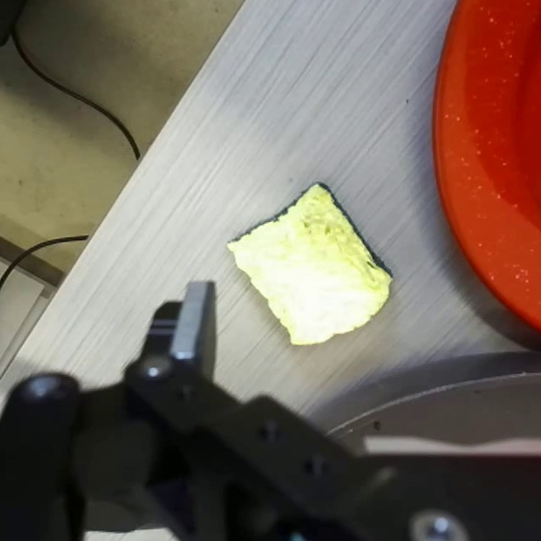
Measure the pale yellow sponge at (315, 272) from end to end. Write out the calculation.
Actual span ≈ 6.3 cm
Edge pixels: (276, 217), (354, 327)
Apparent span = √((354 - 276)² + (327 - 217)²) = 135 px
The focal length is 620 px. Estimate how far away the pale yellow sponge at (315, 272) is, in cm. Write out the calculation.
Depth = focal length × actual span / apparent span = 620 × 6.3 / 135 = 28.9 cm
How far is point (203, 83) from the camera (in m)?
0.26
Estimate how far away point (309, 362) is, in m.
0.33
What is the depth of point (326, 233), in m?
0.27
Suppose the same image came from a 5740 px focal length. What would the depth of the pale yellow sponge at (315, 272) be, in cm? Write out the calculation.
Depth = focal length × actual span / apparent span = 5740 × 6.3 / 135 = 267.9 cm
